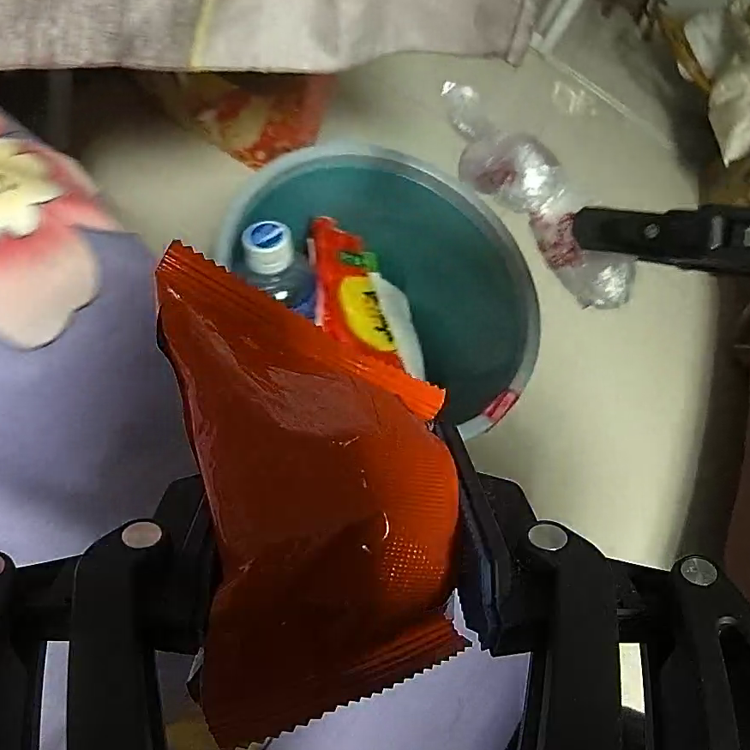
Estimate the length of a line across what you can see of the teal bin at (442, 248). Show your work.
Physical size ≈ 23.4 cm
Edge pixels: (265, 168), (534, 363)
Size in pixels = sqrt((534 - 265)^2 + (363 - 168)^2) = 332 px
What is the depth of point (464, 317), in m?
0.451
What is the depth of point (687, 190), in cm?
136.2
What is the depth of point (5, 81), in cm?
52.9
